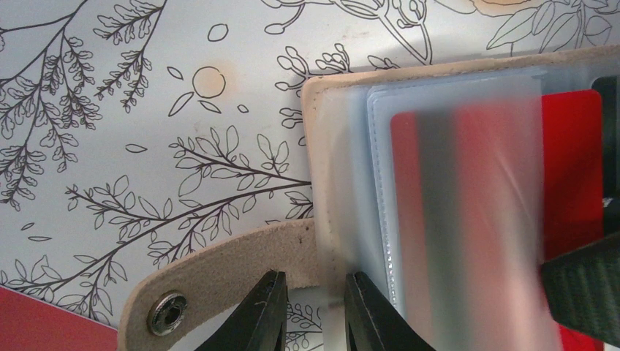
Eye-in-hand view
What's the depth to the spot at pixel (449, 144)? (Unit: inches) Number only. 3.4
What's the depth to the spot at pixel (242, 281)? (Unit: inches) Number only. 3.6
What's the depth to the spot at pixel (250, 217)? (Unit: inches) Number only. 3.7
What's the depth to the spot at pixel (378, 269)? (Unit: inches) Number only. 3.6
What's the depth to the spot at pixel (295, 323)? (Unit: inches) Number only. 3.9
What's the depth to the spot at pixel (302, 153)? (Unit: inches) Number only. 3.7
